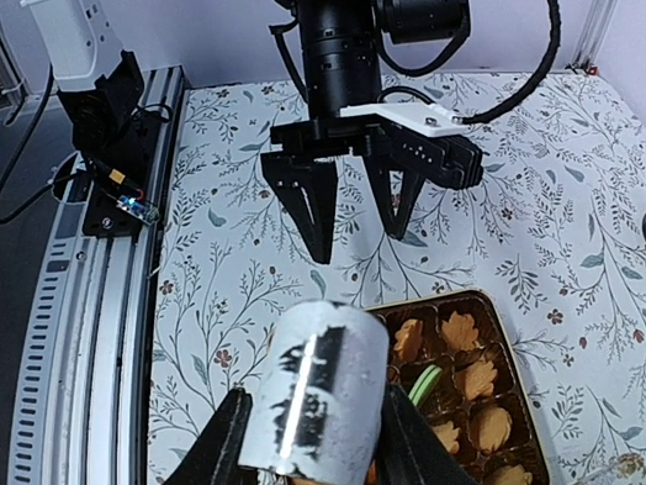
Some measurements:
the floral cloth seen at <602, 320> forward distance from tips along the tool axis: 0.19 m
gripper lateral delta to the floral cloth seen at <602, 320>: right: 0.29 m
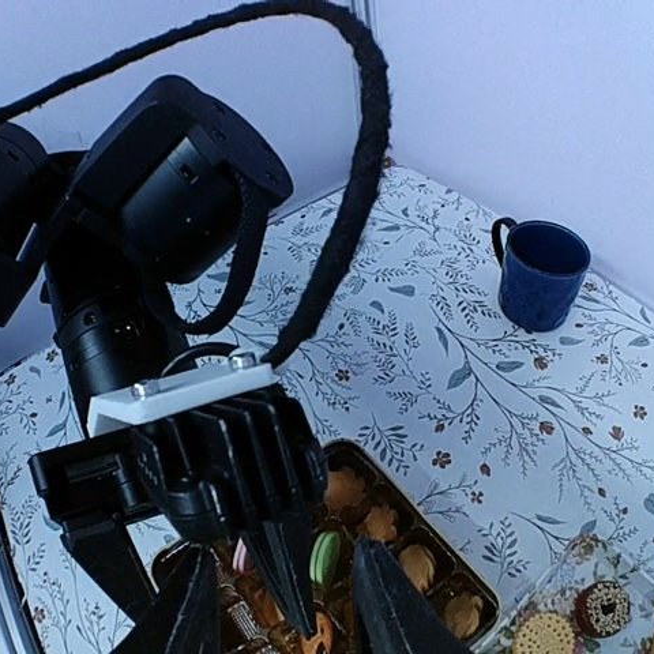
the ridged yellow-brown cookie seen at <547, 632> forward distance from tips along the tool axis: 0.06 m
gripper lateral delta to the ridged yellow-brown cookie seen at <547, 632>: right: 0.19 m
